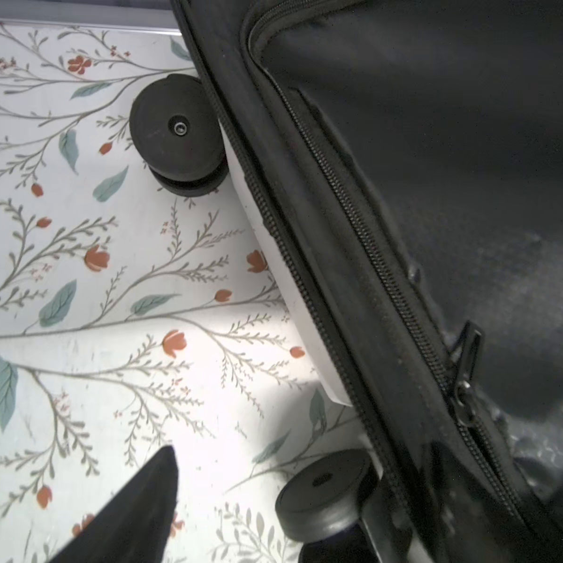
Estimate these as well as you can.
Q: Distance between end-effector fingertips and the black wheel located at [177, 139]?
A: 17.1cm.
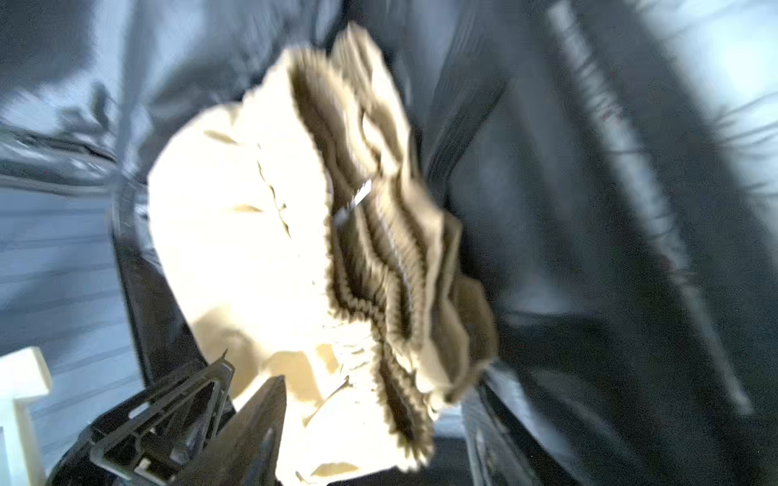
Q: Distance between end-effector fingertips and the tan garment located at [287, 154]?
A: 10.0cm.
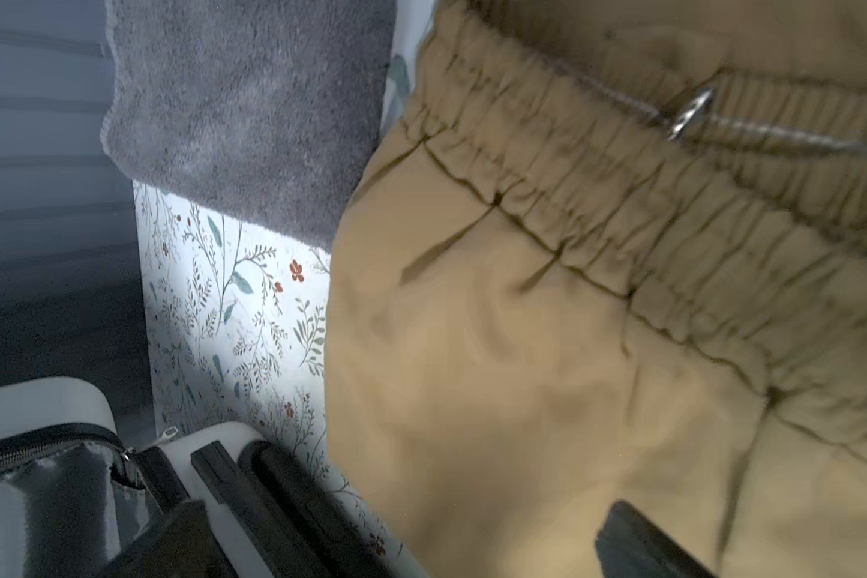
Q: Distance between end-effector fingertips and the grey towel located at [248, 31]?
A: 24.4cm.
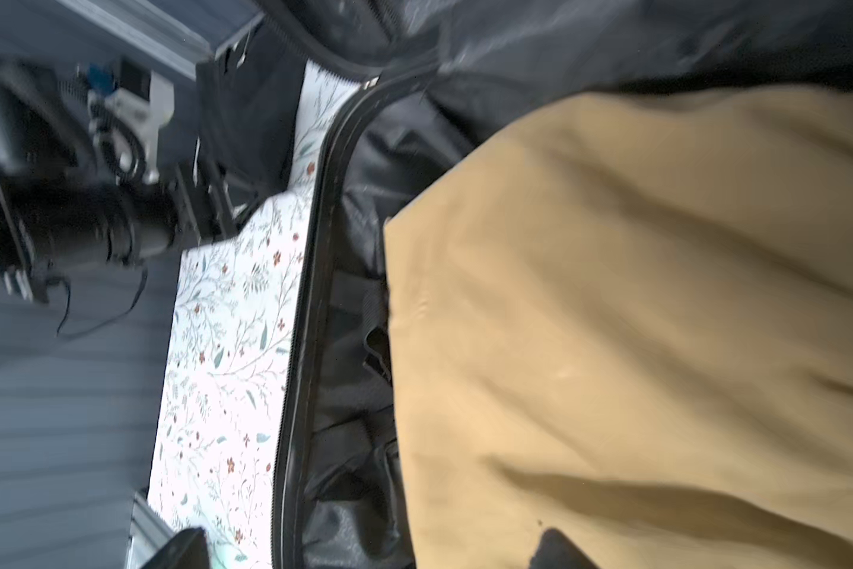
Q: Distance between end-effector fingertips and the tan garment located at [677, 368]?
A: 14.6cm.
